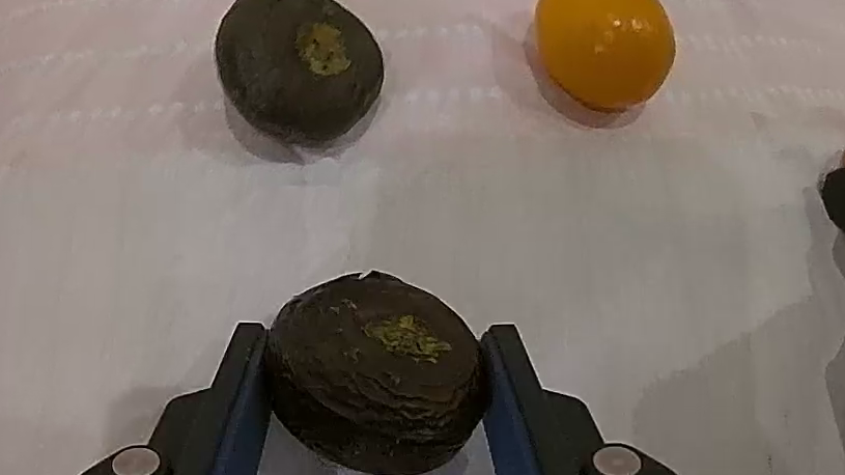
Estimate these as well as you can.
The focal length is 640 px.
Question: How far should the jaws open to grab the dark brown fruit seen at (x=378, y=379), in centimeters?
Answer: 3.9 cm

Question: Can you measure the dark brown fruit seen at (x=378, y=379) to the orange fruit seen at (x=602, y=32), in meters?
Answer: 0.097 m

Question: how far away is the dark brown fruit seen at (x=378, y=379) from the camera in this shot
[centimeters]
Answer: 9.9 cm

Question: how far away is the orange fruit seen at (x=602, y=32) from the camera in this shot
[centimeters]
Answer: 14.5 cm

